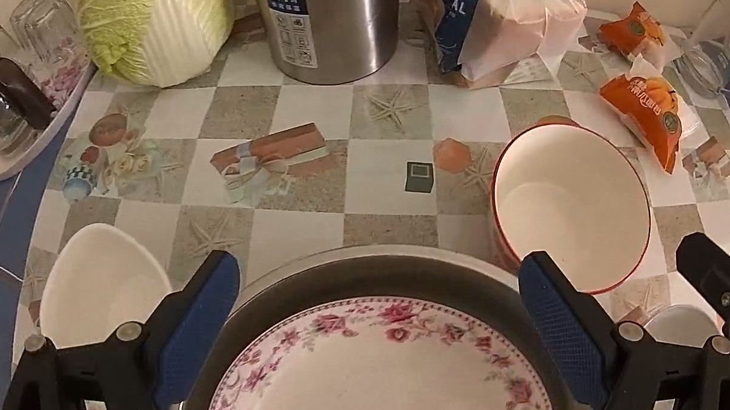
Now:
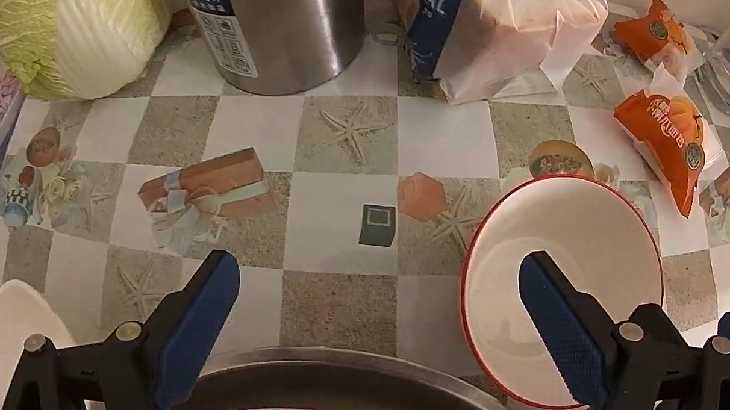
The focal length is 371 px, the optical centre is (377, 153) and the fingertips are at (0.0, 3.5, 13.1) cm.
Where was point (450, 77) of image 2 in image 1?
[470, 61]
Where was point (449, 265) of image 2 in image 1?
[478, 207]
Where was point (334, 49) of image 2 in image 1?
[376, 48]
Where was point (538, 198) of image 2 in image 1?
[542, 147]
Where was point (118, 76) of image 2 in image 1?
[192, 66]
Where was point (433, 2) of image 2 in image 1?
[456, 6]
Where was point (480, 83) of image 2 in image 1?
[493, 67]
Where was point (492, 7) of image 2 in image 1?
[499, 6]
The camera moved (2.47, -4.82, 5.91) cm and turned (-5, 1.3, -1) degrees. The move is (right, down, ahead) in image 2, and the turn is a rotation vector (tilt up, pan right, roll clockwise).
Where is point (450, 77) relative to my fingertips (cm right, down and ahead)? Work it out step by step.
In image 1: (470, 61)
Lens distortion: small
With the camera's turn undone = (470, 61) rotated by (5, -1.3, 1) degrees = (465, 28)
Parallax in y = 28 - 77 = -49 px
Pixels from centre = 28 - 153 = -125 px
Depth = (focal length * move down - pixels from centre * move ahead) / parallax = (371 * (-4.82) - (-125) * 5.91) / (-49) = (-1788.22 - (-738.75)) / (-49) = -1049.47 / (-49) = 21.4 cm
Right of the camera ~ 4.4 cm
Down from the camera ~ -4.5 cm
From the fingertips = (right, down, depth) - fingertips = (4.4, -4.5, 21.4) - (0.0, 3.5, 13.1) = (4.4, -8.0, 8.3) cm
Between the fingers? no
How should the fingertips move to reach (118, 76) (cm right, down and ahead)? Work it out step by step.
In image 1: (192, 66)
Lens distortion: too large to triangulate
Depth by eye ~ 22.3 cm
Right of the camera ~ -19.3 cm
Down from the camera ~ -5.7 cm
From the fingertips = (right, down, depth) - fingertips = (-19.3, -5.7, 22.3) - (0.0, 3.5, 13.1) = (-19.3, -9.2, 9.2) cm
Between the fingers? no
